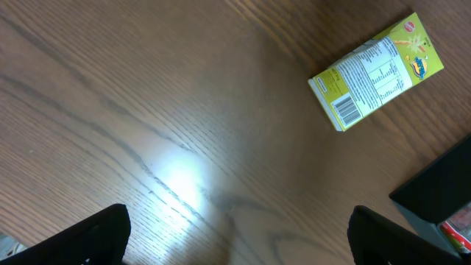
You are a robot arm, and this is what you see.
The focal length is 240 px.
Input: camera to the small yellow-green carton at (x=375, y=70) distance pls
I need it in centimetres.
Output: The small yellow-green carton at (x=375, y=70) sits about 28.7 cm away.
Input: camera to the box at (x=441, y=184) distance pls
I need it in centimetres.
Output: The box at (x=441, y=184) sits about 30.2 cm away.
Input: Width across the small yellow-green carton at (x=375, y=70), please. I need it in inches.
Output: I'd estimate 3.0 in.
